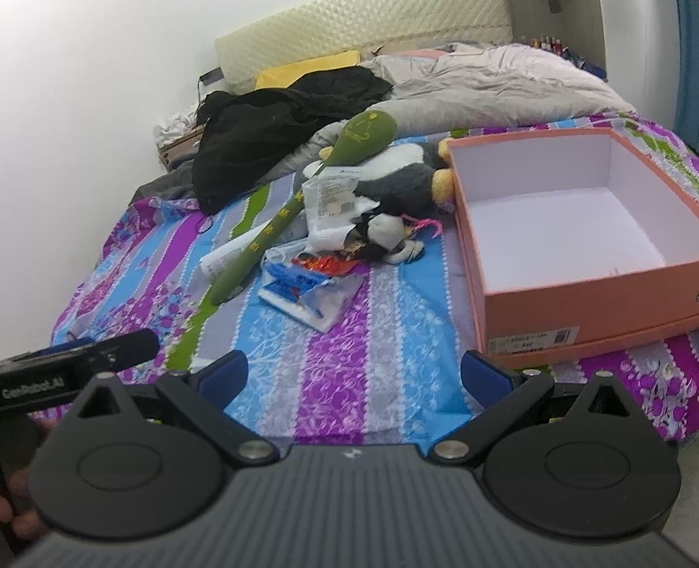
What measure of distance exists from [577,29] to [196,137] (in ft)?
7.90

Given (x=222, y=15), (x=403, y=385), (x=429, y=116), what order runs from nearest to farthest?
1. (x=403, y=385)
2. (x=429, y=116)
3. (x=222, y=15)

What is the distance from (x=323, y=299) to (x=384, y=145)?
0.28 metres

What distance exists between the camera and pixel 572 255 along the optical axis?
0.39 meters

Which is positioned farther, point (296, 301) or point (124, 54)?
point (124, 54)

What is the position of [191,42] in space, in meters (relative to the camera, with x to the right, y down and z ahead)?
(-1.063, -1.591, 1.610)

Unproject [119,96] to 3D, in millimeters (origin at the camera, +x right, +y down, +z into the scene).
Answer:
(-1327, -1057, 1343)

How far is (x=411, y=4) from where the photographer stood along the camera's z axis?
1387mm

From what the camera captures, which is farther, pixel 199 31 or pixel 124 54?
pixel 199 31

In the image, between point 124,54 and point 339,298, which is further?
point 124,54

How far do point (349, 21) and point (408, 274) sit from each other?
182.7 cm

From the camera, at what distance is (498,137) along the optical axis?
1.503 feet

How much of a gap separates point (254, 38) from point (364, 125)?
1.72m

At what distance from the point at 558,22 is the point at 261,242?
2.25 meters

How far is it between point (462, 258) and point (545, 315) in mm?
208

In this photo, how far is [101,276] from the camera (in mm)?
757

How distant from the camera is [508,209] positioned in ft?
1.63

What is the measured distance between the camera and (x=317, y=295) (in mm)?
434

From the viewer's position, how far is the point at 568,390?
0.245ft

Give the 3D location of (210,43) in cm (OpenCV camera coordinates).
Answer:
(-92.3, -156.3, 162.8)

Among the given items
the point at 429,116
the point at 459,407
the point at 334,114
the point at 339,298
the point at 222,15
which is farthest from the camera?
the point at 222,15

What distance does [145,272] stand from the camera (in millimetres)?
691

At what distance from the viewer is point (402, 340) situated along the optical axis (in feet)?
1.25
